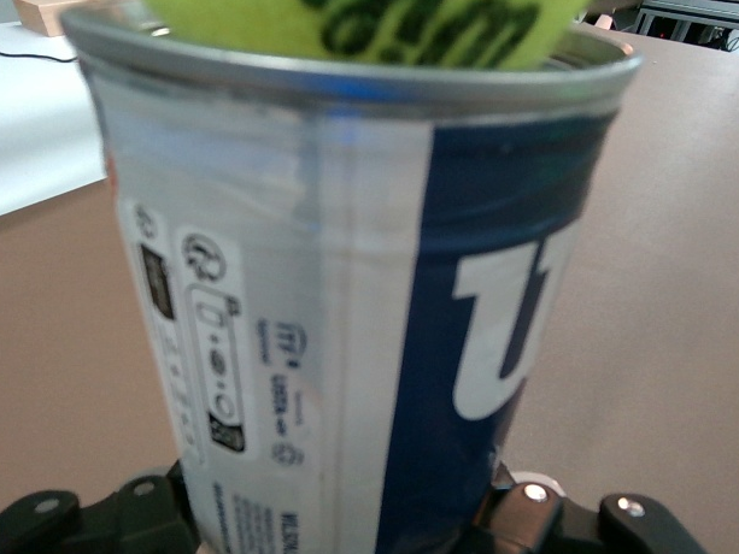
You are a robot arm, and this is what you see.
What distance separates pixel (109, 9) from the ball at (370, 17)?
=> 42 mm
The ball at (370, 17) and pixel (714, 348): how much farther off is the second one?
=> 251 mm
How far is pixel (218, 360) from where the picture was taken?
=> 70 mm
